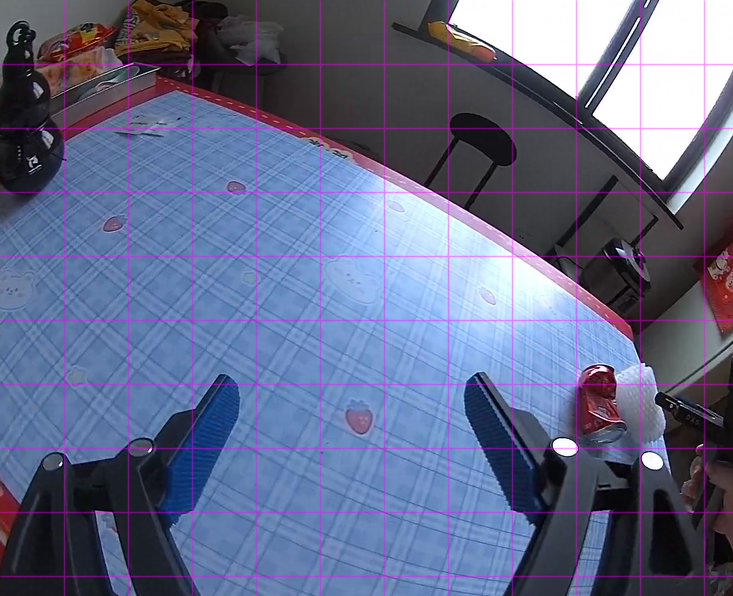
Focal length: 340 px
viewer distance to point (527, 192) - 1254 millimeters
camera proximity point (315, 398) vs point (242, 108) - Point (315, 398)
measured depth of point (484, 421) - 93 millimeters
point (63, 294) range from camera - 222 millimeters
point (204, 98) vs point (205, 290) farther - Point (204, 98)
